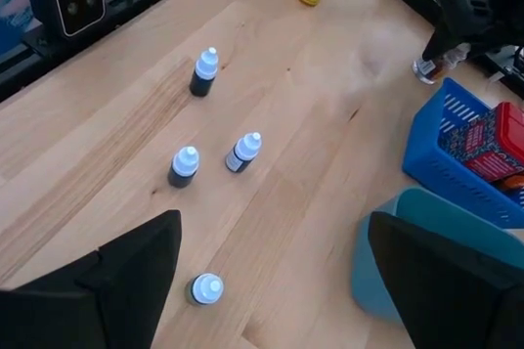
which way sideways does the red cereal carton at <492, 144> need to go in the picture to line up with the gripper?
A) left
B) right
Answer: A) left
Would moving the blue basket at <520, 208> left or right bring it to the horizontal centre of the image?
A) left
B) right
Answer: A) left
In the image, should the blue basket at <520, 208> move up or down to reach the red cereal carton at <492, 144>?
A) up
B) down
Answer: A) up
